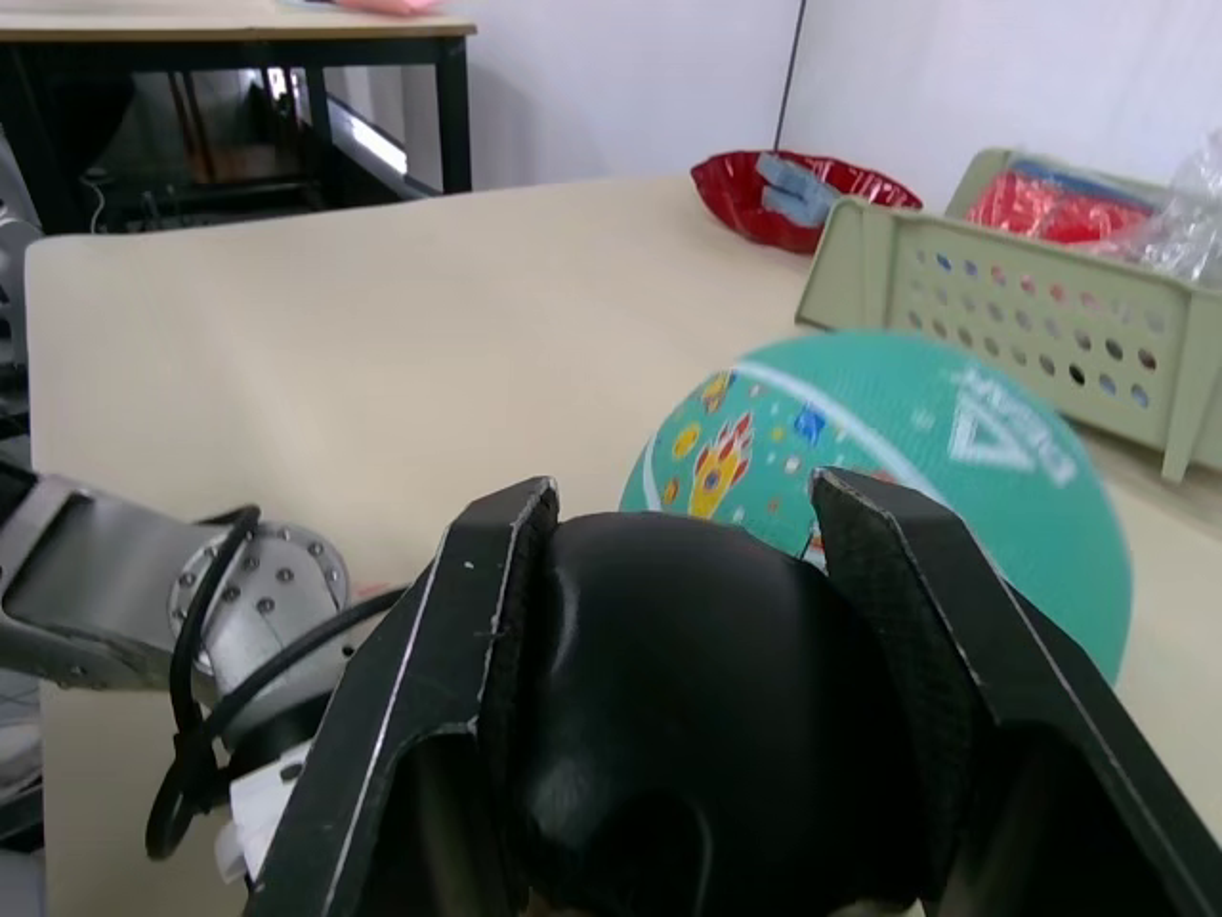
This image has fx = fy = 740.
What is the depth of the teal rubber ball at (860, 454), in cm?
22.9
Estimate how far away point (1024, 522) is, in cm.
19.8
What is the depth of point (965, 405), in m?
0.217
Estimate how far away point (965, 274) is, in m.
0.505
